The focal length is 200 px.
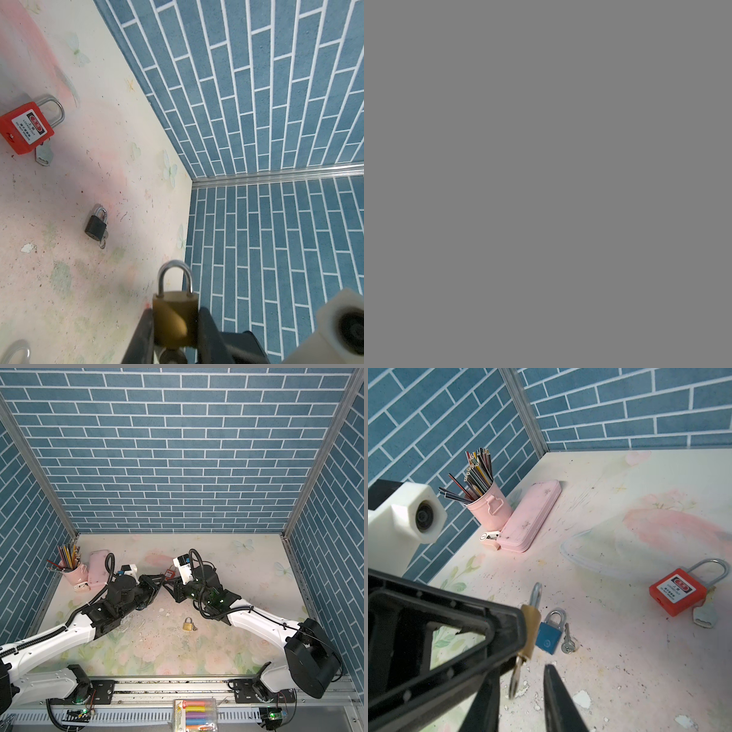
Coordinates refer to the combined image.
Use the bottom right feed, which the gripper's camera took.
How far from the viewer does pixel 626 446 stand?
1.883ft

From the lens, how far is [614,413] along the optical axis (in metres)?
0.530

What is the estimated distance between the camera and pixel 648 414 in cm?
48.9

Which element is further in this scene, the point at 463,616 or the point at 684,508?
the point at 684,508

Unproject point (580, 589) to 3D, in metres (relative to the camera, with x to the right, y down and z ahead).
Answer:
(0.048, 0.063, 0.354)

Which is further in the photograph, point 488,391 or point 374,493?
point 488,391

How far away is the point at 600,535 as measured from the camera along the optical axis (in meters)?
0.408

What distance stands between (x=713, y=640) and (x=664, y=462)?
0.332 metres

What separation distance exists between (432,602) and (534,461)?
0.760m

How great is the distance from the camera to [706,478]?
1.297 feet

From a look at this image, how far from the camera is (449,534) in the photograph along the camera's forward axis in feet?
2.018

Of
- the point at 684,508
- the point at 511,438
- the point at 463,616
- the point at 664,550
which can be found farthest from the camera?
the point at 511,438

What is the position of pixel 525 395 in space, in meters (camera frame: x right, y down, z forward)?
(-0.082, -0.445, 0.646)

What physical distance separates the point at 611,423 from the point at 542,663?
1.778ft

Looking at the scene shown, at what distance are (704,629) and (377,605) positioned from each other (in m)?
0.320

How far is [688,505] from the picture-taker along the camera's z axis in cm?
37.7

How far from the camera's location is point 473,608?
8.7cm
